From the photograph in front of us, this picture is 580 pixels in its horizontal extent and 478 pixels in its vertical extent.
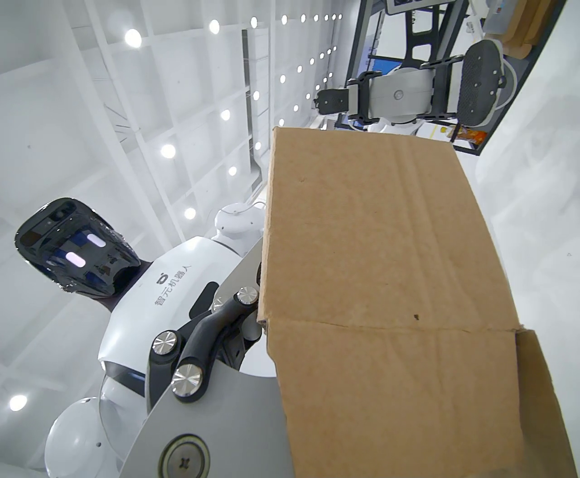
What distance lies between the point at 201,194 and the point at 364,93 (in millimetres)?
4514

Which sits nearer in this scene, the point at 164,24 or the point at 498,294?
the point at 498,294

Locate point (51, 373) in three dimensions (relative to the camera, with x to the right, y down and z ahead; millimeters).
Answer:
(-3477, 2189, 2955)

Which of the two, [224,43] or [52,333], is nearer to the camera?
[52,333]

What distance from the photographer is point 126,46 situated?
2.735 meters

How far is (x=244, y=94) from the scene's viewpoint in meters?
4.406

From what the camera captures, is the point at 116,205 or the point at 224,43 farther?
the point at 224,43

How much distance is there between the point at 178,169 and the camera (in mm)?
3769

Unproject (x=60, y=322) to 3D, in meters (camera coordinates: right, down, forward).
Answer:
(-3.218, 1.369, 2.967)

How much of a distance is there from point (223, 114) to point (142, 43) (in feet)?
5.218

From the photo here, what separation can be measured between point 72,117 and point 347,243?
3.915 metres

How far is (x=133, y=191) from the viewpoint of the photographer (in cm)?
315.7

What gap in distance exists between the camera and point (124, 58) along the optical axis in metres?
2.757

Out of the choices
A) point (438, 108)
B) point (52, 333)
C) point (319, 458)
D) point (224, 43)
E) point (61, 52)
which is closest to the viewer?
point (319, 458)

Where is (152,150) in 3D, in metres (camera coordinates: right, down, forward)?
(-2.000, -1.230, 3.334)

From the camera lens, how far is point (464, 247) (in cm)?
6.8

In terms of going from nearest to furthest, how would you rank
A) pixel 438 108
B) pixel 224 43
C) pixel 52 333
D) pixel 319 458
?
pixel 319 458 → pixel 438 108 → pixel 52 333 → pixel 224 43

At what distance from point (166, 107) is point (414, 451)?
4.288 metres

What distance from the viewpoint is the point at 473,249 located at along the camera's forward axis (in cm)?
6.7

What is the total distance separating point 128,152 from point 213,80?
1965 mm

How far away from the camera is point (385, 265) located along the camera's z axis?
0.206ft

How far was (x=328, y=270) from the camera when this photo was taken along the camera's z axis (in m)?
0.061

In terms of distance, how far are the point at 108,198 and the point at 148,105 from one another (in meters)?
1.508
